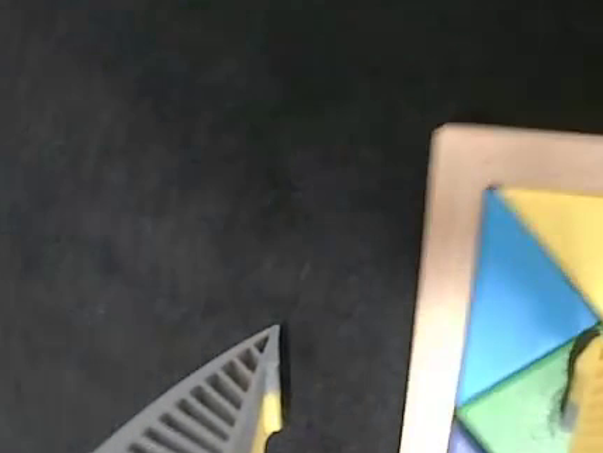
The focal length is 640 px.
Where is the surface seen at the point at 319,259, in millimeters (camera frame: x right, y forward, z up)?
(4, 136, -7)

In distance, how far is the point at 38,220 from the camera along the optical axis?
0.151 meters

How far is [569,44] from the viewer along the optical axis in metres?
0.115

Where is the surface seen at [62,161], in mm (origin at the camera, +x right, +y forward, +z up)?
(-52, 143, 14)

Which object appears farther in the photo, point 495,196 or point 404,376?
point 404,376

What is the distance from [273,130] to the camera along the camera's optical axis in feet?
0.428

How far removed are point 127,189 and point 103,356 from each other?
46mm

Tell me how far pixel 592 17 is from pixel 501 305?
2.20 inches

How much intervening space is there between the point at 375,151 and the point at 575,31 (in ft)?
0.135

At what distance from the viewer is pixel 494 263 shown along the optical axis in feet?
0.413

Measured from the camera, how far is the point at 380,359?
0.142 meters

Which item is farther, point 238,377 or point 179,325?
point 179,325

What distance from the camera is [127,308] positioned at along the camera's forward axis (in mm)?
154

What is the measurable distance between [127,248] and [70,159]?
2.3 centimetres

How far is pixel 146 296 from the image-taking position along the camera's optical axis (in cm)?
15.0

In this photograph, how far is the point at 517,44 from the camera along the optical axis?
0.117 meters

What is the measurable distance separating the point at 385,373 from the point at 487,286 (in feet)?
0.105

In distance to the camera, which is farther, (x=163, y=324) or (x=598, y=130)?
(x=163, y=324)

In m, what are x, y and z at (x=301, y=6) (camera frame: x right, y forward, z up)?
(0.000, 0.123, 0.042)

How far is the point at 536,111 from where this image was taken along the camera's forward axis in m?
0.119

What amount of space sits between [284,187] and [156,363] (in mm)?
58
